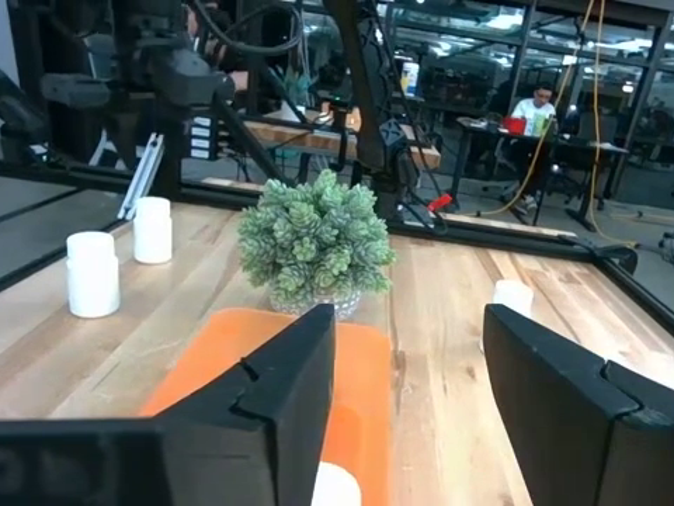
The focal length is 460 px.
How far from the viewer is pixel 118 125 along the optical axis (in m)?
0.475

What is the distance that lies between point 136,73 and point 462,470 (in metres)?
0.452

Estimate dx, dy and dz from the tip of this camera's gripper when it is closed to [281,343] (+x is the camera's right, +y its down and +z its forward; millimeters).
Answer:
(-30, -2, -25)

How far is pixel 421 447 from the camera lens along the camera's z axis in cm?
32.4

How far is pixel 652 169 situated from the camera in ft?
13.522

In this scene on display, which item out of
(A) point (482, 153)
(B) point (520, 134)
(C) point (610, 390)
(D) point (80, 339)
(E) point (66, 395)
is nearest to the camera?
(C) point (610, 390)

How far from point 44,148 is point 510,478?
33.83 inches

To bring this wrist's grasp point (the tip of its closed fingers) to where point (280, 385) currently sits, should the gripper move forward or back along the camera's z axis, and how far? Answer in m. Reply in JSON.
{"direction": "back", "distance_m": 0.040}

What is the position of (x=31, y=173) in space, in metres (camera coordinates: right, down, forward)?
(-0.503, -0.132, 0.798)

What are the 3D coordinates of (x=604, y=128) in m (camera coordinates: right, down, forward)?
(2.508, -1.165, 4.060)

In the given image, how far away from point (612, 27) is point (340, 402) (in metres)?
4.846

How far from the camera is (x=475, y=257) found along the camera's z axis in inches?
27.67

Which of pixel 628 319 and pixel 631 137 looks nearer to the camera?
pixel 628 319

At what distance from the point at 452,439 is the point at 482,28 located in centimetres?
438.0

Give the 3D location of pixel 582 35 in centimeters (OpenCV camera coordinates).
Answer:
(216.2, -191.5, 382.8)

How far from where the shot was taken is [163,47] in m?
0.444

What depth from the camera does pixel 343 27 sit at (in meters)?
0.606

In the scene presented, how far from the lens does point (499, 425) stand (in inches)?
13.89

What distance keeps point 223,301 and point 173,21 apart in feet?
0.920

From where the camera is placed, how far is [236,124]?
2.430 feet

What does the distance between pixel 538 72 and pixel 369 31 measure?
405.3 cm

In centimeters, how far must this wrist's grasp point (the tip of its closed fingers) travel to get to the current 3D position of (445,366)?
33.5

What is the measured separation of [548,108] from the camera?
3.501m

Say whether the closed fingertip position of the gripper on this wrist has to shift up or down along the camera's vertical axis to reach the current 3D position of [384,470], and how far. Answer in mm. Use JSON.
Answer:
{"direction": "down", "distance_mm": 125}

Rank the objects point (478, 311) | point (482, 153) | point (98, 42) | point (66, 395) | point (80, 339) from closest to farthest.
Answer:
point (66, 395)
point (80, 339)
point (98, 42)
point (478, 311)
point (482, 153)

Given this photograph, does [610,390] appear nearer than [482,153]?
Yes
